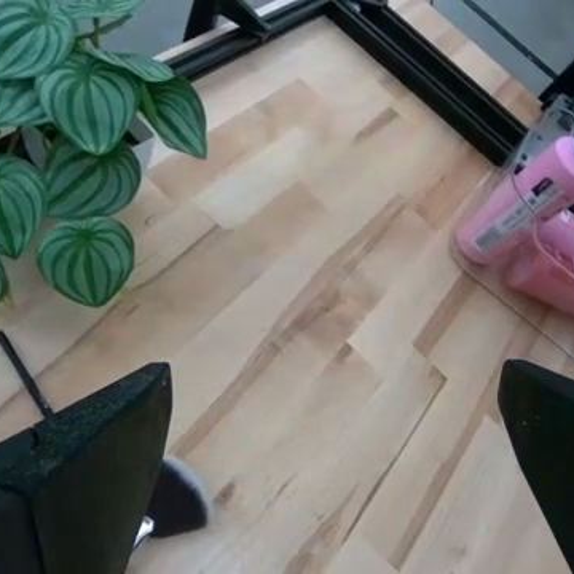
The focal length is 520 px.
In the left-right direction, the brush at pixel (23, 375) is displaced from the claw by 18 cm to the left.
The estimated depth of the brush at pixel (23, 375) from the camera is 33 cm.
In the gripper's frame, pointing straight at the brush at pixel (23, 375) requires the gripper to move down.
